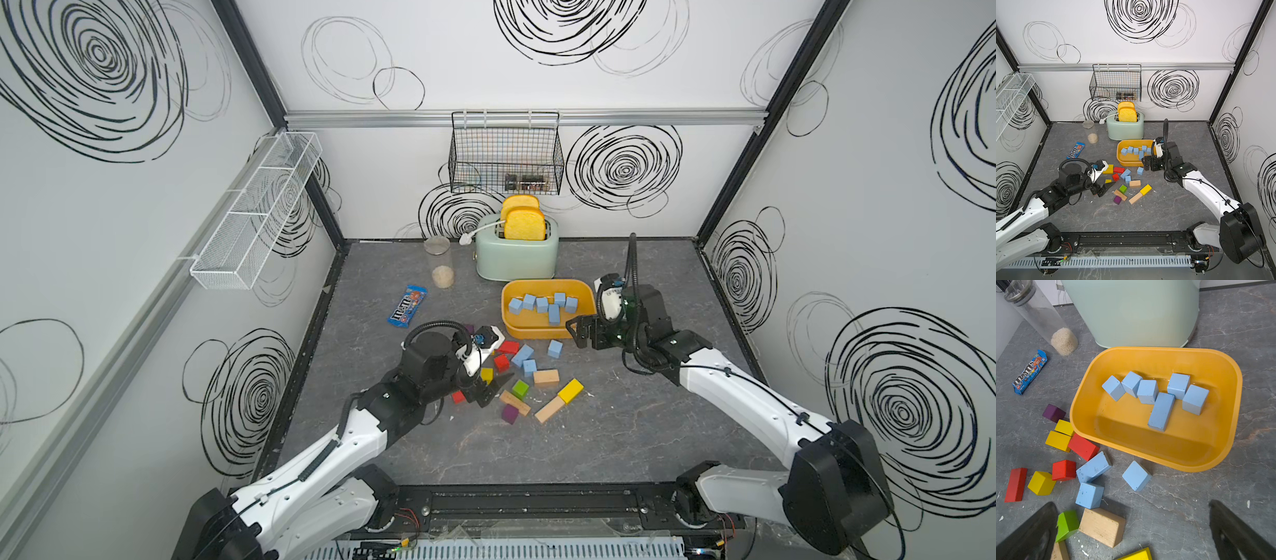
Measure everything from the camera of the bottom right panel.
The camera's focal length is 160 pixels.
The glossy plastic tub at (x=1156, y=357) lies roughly 0.230 metres from the fingertips.
